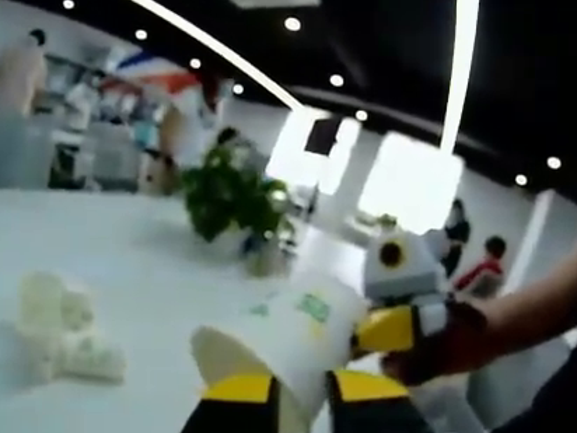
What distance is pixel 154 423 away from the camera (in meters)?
0.262

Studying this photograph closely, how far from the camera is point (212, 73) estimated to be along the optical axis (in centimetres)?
543.9

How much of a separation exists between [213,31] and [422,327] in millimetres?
4679

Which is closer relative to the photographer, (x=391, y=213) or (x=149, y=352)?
(x=149, y=352)

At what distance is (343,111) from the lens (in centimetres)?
545.5

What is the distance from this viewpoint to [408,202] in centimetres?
485.9

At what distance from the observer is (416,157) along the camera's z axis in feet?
15.989

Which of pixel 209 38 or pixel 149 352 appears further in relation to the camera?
pixel 209 38

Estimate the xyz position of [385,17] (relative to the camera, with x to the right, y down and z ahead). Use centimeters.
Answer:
(94.1, -202.1, 239.6)

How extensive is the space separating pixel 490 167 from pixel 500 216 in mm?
870

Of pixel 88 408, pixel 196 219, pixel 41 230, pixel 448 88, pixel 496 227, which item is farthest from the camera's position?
pixel 496 227

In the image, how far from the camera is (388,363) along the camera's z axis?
0.837 ft

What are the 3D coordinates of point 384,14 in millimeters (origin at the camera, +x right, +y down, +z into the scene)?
(918, -2029, 2361)

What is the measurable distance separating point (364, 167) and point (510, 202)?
8.987ft

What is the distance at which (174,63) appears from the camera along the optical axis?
498.4 centimetres

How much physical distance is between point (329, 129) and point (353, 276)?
1402 millimetres

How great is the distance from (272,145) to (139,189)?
3.768 m

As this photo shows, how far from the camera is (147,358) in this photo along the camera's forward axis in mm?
371

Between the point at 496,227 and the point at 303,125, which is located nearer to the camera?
the point at 496,227

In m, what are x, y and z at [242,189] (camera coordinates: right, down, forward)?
(-0.124, -0.074, 0.812)

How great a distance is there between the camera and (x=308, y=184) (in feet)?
17.954

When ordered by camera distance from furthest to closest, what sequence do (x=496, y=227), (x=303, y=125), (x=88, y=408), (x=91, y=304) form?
(x=303, y=125) → (x=496, y=227) → (x=91, y=304) → (x=88, y=408)

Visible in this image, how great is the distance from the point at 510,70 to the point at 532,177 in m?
2.671
